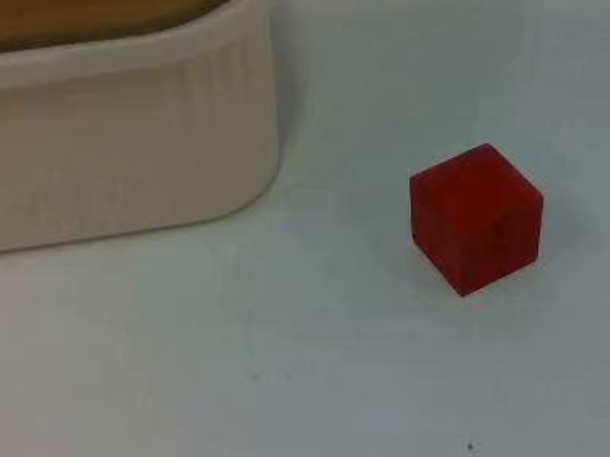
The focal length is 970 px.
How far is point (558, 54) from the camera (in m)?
0.637
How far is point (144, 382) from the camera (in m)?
0.468
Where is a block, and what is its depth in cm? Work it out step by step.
Position in the image: (477, 215)
Endpoints: (419, 246), (536, 187)
Size in the image = √((536 − 419)² + (246 − 187)²) = 131 px
True size ≈ 7.0 cm
Depth = focal length × true size ÷ size in the image = 970 × 7.0 ÷ 131 = 51.8 cm
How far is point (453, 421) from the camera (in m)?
0.447
